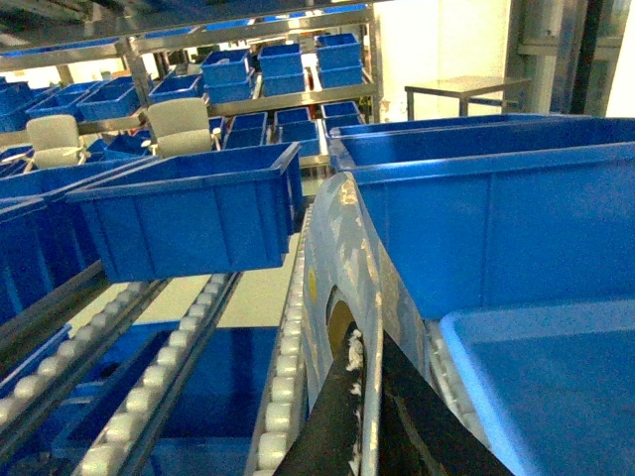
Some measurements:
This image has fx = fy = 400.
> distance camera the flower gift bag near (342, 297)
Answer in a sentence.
The depth is 11.0 centimeters.
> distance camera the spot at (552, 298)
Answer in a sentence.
The depth is 40.7 centimeters.
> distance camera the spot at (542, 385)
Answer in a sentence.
The depth is 34.0 centimeters.
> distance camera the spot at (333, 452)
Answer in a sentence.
The depth is 6.1 centimeters.
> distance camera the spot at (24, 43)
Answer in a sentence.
The depth is 85.1 centimeters.
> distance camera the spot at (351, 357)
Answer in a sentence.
The depth is 8.0 centimeters.
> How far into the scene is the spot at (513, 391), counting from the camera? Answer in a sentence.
The spot at (513, 391) sits about 33.9 centimeters away.
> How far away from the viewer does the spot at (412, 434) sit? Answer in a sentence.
It's roughly 6.6 centimeters from the lens.
